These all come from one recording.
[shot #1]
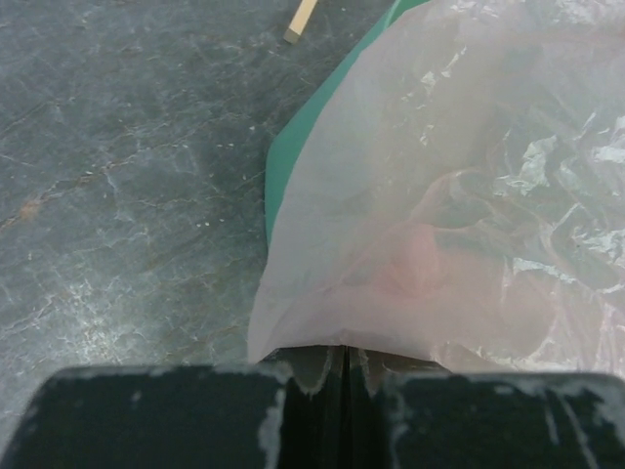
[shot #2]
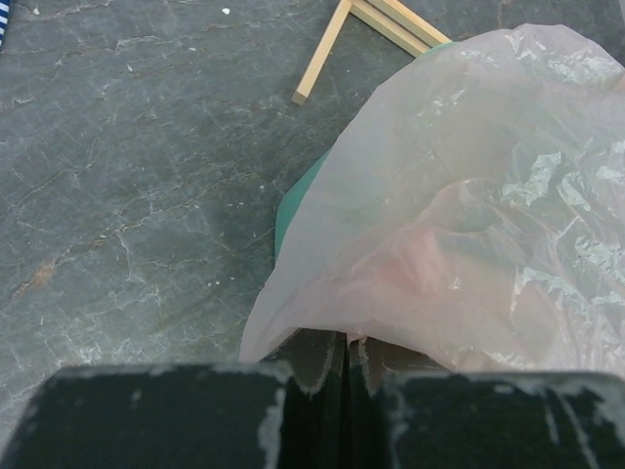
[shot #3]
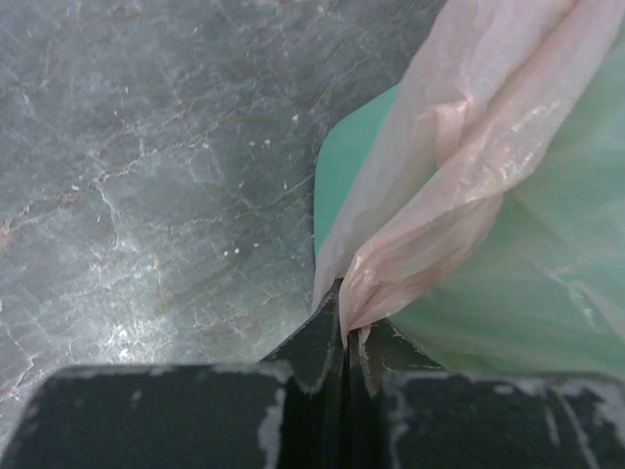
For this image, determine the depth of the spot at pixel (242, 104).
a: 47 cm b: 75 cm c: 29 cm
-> c: 29 cm
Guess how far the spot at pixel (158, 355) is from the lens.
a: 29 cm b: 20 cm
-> a: 29 cm
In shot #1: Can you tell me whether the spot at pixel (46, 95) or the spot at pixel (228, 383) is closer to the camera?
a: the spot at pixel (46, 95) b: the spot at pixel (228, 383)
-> b: the spot at pixel (228, 383)
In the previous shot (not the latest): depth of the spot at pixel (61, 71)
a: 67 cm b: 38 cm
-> b: 38 cm
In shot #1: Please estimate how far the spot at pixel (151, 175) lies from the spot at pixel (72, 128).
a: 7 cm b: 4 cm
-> a: 7 cm
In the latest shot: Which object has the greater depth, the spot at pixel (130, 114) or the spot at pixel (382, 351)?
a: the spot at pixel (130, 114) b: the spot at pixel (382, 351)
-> a: the spot at pixel (130, 114)
